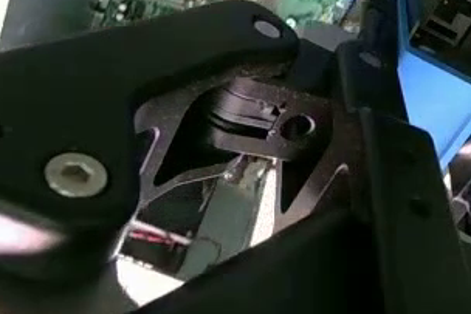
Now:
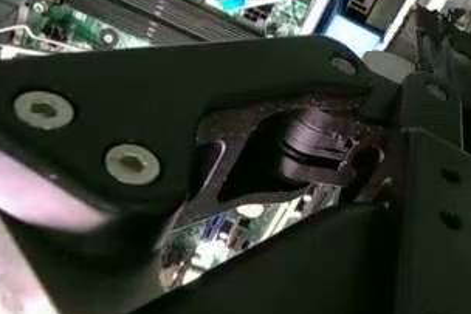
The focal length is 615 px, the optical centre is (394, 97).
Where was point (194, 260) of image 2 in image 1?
hidden
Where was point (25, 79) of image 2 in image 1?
on the gripper
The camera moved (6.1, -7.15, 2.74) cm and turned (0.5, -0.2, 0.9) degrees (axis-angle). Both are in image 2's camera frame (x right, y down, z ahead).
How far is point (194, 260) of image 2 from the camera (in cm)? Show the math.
Match in image 1: hidden, so can't triangulate
Estimated depth ≈ 48.1 cm
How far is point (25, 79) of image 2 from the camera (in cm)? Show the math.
Match in image 1: it moves with the camera, so can't triangulate
Estimated depth ≈ 7.3 cm
